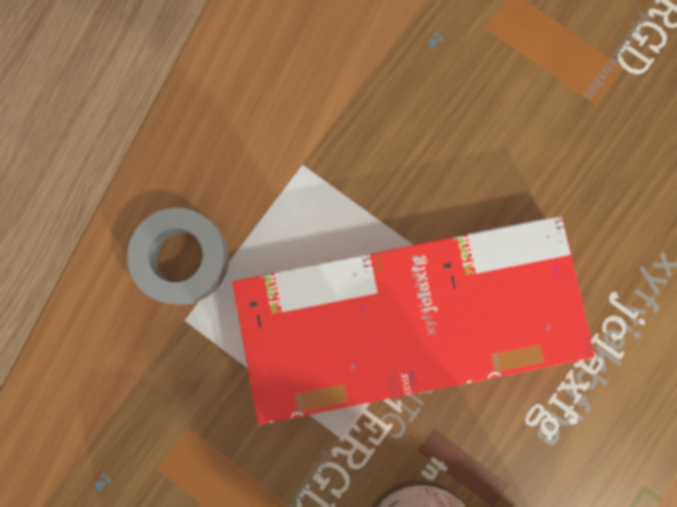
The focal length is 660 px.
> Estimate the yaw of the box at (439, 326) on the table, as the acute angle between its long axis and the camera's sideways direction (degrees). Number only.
11
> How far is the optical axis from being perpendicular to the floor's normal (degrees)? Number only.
84
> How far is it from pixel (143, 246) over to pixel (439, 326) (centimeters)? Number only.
17.8
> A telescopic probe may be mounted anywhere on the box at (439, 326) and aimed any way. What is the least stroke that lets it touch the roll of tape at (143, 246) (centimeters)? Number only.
0.9
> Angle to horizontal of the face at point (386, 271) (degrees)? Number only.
0
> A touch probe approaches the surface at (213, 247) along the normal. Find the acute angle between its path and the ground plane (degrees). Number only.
90
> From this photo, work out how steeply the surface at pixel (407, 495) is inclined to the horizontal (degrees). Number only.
90
